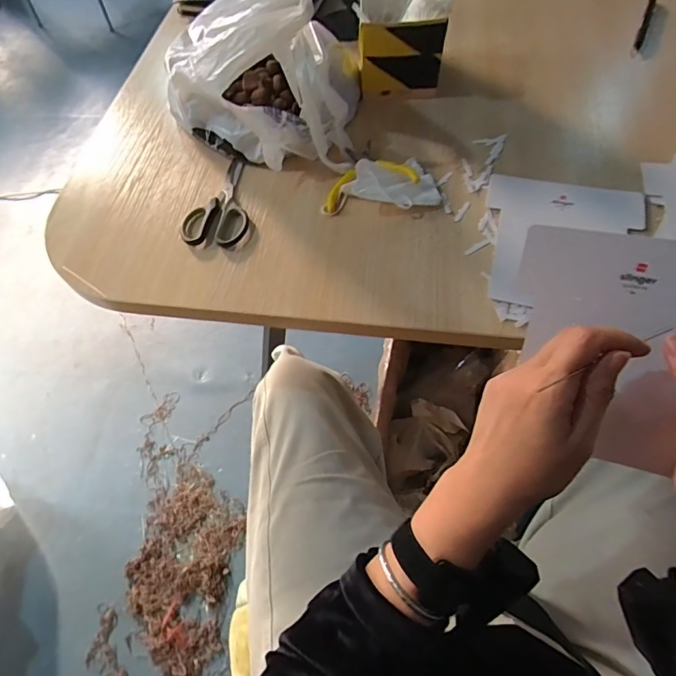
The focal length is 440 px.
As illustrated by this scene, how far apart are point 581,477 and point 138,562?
980 millimetres

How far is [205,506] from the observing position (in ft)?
3.583

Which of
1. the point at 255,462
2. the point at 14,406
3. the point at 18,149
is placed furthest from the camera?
the point at 18,149

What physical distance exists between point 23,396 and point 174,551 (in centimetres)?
67.6

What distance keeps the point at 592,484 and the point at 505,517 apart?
34.4cm

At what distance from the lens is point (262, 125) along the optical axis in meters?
0.505

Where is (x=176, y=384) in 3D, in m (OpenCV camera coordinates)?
(-0.469, 0.134, 1.264)

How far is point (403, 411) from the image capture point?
97.9 centimetres

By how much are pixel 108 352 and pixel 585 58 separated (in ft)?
4.399

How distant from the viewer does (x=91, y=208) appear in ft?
1.783

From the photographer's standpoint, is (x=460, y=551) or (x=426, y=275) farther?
(x=426, y=275)

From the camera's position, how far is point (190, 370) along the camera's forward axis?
128.4 centimetres

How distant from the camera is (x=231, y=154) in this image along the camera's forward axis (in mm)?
569

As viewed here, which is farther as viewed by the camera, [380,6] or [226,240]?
[380,6]

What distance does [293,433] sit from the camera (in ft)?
1.904

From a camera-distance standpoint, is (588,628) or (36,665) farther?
(36,665)

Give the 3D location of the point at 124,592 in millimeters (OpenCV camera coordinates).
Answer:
(-497, 592, 1008)

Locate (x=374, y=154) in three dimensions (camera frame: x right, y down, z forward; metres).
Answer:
(0.046, -0.230, 0.555)

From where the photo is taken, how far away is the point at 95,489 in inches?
44.38

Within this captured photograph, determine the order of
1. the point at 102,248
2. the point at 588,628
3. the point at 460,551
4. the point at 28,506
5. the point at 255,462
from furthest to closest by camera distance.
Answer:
the point at 28,506, the point at 255,462, the point at 102,248, the point at 588,628, the point at 460,551

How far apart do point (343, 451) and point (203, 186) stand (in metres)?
0.387

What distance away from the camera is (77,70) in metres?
2.108

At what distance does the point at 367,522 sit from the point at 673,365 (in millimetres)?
348
